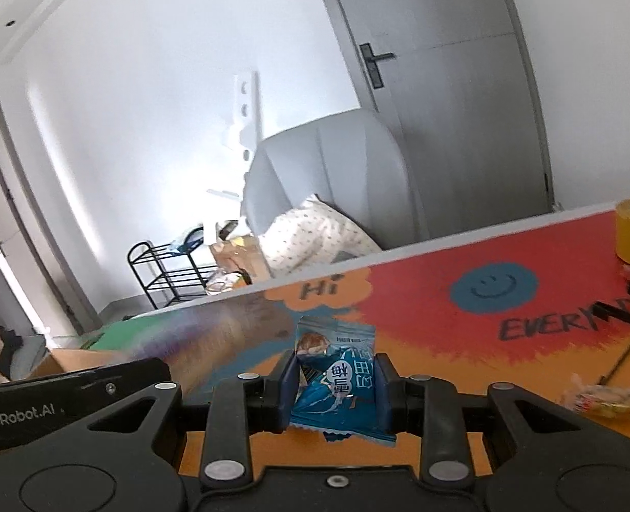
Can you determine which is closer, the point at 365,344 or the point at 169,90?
the point at 365,344

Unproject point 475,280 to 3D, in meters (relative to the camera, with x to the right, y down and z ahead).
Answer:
(0.172, 0.025, 0.386)

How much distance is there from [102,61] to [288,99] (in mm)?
1280

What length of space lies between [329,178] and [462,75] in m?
1.043

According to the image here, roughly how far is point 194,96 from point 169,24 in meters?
0.470

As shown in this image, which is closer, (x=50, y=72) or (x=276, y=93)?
(x=276, y=93)

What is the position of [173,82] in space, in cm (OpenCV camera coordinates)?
(-80.0, -97.2, 188.8)

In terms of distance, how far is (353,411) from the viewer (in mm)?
118

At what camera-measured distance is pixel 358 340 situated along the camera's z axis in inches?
5.33

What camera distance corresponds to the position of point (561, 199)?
1.598m

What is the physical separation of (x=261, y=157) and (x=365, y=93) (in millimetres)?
895

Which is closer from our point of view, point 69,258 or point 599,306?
point 599,306

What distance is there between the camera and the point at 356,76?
66.39 inches

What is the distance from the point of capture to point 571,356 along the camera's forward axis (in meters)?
0.242

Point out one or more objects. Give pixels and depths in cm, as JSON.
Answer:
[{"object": "small wrapped snack", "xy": [605, 400], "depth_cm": 17.7}, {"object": "blue snack packet", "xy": [335, 376], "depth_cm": 12.6}, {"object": "table", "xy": [429, 304], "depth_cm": 37.9}]

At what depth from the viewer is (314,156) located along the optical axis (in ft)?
3.478

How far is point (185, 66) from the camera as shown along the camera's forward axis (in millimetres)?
1837

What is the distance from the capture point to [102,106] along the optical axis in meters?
2.042
